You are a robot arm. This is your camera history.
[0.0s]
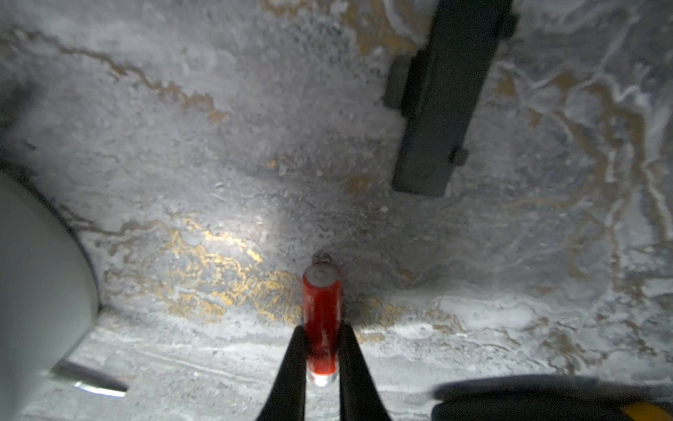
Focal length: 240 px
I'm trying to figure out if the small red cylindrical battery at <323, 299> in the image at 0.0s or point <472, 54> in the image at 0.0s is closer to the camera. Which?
It's point <472, 54> in the image at 0.0s.
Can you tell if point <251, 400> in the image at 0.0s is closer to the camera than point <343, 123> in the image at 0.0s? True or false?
False
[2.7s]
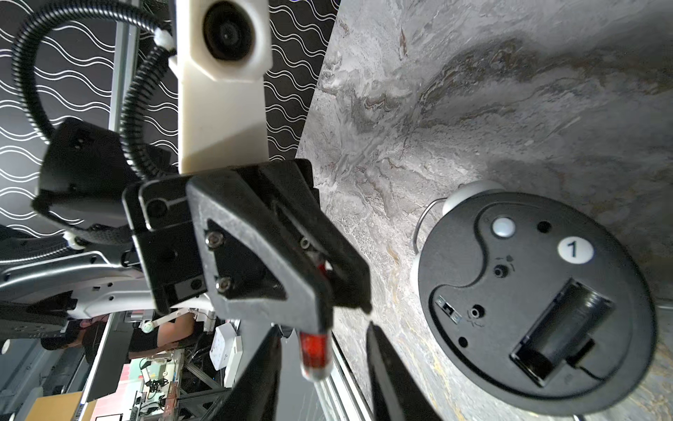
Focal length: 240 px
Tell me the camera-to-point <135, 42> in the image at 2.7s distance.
Maybe 46.3 centimeters.
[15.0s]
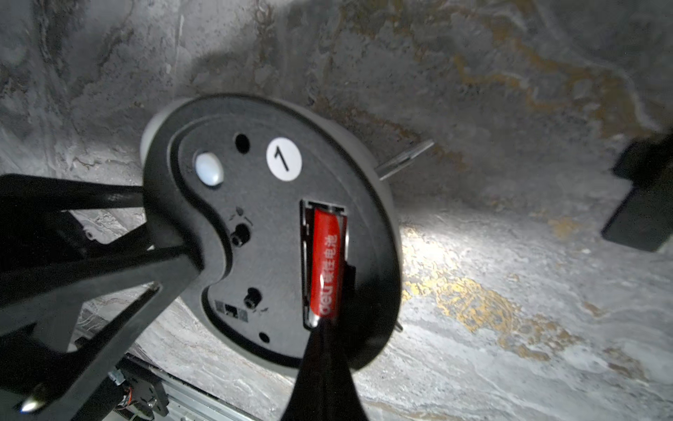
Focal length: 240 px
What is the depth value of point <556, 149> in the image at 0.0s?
Point <556, 149> in the image at 0.0s sits about 7.2 centimeters away.
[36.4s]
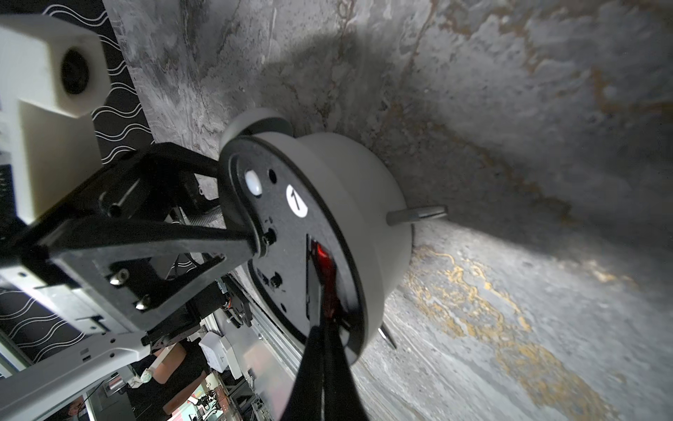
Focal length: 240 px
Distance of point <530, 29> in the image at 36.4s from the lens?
The camera is 6.8 centimeters from point <530, 29> in the image at 36.4s.
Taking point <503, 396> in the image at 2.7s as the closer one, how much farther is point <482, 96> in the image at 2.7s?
Around 9.0 centimeters, I think.
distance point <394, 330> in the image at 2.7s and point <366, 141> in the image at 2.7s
I'd say 25.4 centimeters.
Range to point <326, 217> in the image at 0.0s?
Estimated at 8.2 centimeters.
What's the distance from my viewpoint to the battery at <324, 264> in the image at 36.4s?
Somewhere near 9.5 centimeters.
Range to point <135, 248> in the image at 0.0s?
Depth: 8.7 centimeters.
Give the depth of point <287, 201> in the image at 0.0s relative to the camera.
Close to 8.0 centimeters.
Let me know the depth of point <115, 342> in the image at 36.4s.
Looks like 34.7 centimeters.
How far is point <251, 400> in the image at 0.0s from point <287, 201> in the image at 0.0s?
It's about 10.8 centimeters.
